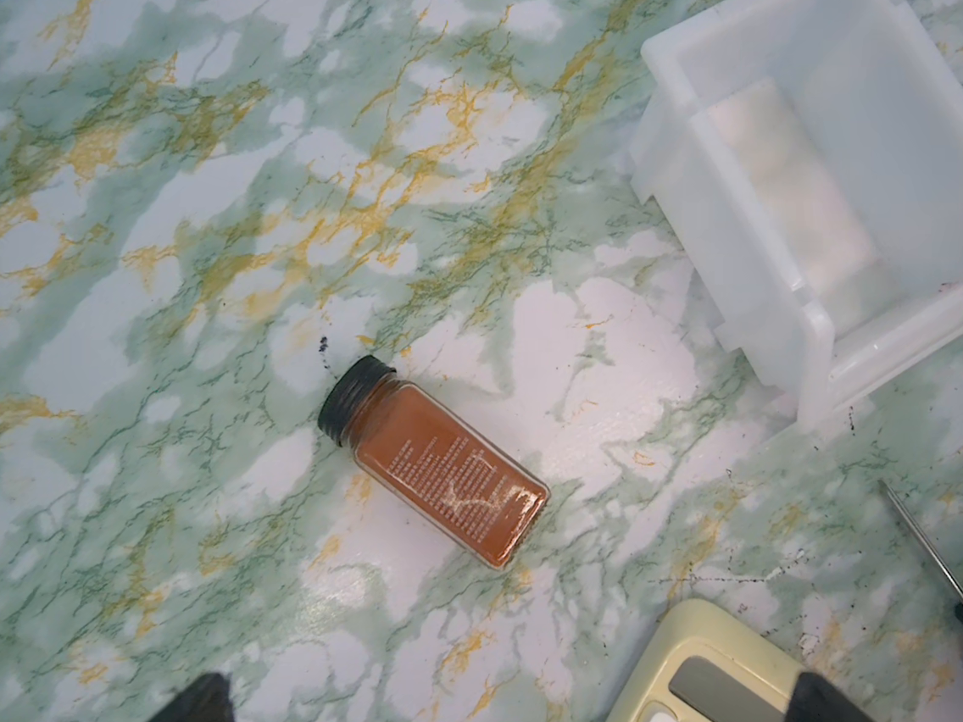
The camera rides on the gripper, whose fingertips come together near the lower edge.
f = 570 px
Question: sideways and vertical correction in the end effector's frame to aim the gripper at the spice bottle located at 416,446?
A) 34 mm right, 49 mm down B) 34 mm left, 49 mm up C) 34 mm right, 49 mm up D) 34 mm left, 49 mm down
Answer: D

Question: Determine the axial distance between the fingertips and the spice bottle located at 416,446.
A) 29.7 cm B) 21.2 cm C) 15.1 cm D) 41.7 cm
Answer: C

